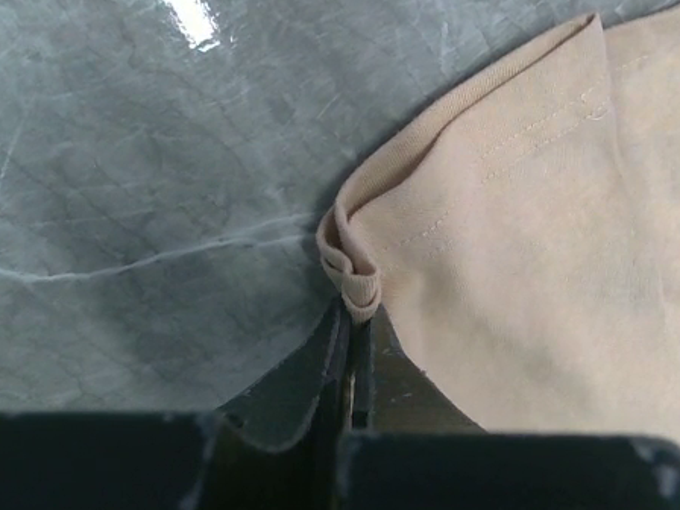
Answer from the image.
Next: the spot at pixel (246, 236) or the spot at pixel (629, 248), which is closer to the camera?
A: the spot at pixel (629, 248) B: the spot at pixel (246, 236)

B

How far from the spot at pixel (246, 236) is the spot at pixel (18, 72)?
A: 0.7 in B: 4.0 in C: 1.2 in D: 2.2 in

D

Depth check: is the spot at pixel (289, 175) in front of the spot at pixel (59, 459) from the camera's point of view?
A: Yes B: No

B

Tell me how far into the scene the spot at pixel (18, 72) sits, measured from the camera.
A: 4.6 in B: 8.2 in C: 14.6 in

A

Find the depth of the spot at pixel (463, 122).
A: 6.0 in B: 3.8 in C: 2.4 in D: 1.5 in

A

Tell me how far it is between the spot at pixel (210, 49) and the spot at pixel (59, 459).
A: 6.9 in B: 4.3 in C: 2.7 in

B

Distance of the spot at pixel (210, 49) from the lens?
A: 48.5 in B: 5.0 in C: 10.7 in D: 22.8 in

B

